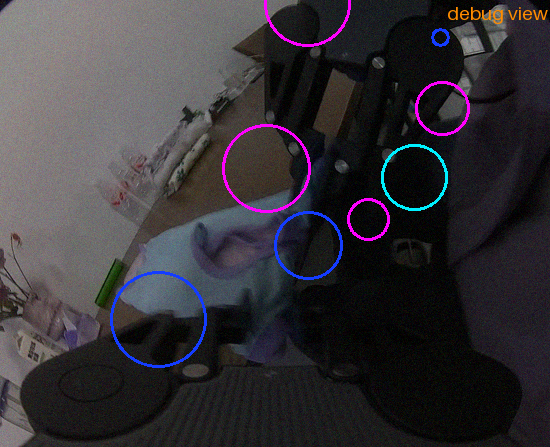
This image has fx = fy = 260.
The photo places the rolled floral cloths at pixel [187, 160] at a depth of 630 mm.
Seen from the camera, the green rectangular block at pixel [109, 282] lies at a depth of 664 mm.
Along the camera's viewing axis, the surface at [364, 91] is 106 mm out.
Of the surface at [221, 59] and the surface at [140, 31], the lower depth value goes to the surface at [140, 31].
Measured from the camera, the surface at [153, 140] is 876 mm away.
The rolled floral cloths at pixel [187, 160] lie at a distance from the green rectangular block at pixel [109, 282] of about 442 mm.
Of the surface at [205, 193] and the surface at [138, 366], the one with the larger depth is the surface at [205, 193].
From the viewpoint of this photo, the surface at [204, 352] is 69 mm away.
